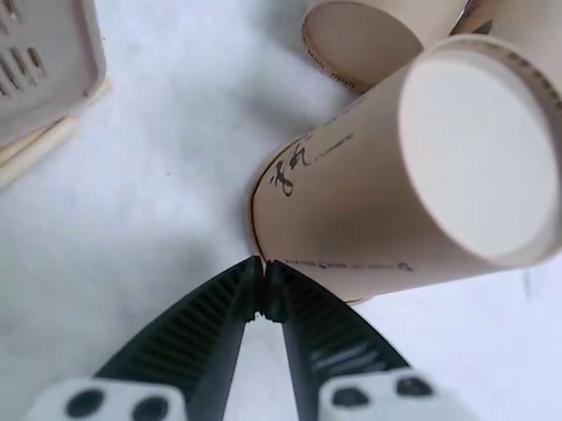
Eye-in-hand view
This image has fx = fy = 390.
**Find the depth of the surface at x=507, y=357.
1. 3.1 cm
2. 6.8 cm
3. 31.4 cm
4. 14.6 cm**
4

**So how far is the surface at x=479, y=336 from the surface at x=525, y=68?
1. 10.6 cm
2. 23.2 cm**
1

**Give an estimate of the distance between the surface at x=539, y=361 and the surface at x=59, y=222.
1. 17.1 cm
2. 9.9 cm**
1

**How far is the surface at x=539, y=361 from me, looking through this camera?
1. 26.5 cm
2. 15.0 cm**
2

